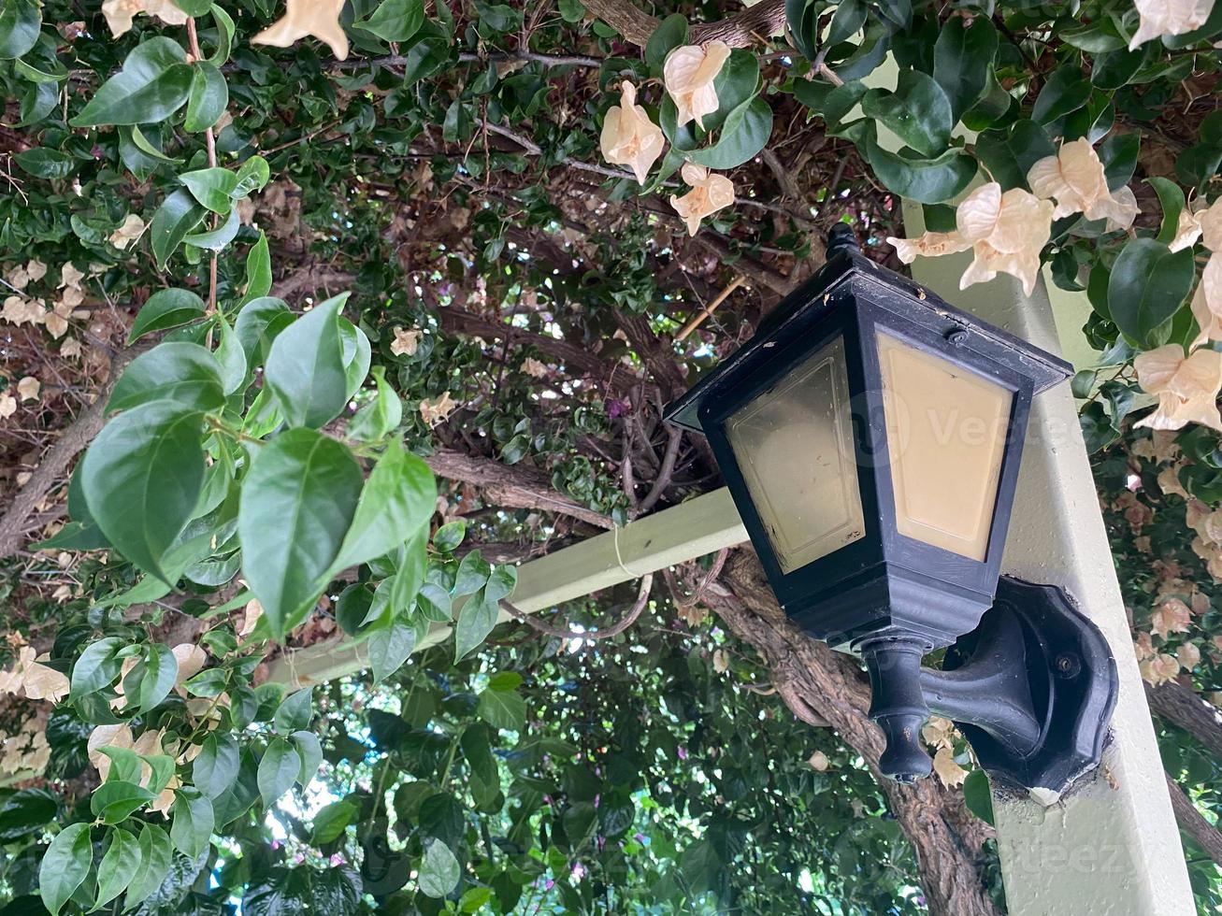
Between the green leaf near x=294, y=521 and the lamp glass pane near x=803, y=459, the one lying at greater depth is the lamp glass pane.
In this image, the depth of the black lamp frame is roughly 662 mm.
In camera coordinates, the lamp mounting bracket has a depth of 760 mm.
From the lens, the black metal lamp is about 679 mm away.
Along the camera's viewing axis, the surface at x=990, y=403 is 732 mm out.
